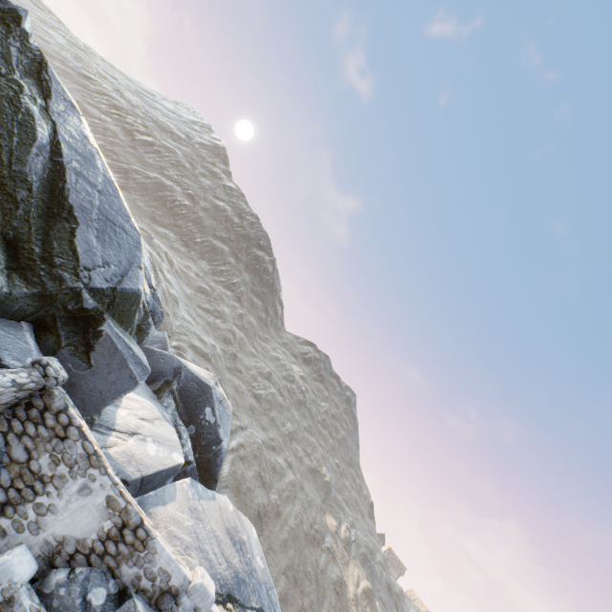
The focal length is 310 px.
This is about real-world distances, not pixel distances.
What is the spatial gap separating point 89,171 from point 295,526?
4324 centimetres

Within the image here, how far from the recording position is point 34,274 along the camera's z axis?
838 cm

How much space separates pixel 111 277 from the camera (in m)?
10.4

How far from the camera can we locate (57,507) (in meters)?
6.75

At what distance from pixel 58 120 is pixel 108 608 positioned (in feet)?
43.0

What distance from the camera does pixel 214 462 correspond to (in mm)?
15891

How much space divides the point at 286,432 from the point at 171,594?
52.1 meters

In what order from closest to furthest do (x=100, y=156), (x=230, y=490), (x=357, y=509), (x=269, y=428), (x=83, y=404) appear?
(x=83, y=404) → (x=100, y=156) → (x=230, y=490) → (x=269, y=428) → (x=357, y=509)

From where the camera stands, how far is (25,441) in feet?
22.2

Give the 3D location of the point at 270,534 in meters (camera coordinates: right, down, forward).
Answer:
(-3.86, 24.55, 32.94)

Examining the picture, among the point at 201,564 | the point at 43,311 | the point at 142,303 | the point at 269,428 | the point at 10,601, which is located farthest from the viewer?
the point at 269,428

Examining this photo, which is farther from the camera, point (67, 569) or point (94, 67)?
point (94, 67)

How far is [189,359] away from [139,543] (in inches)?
1144

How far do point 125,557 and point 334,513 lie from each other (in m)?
60.3

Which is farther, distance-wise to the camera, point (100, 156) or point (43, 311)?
point (100, 156)

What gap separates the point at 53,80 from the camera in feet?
32.2

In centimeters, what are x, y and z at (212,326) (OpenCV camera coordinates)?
(-1675, 369, 5497)

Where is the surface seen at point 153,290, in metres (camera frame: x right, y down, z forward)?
(-7.13, -0.74, 14.30)

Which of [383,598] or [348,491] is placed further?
[348,491]

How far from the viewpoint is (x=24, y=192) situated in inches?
334

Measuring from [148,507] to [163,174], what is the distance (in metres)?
80.7

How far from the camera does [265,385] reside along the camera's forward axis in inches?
2434

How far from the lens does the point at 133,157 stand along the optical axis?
225 feet
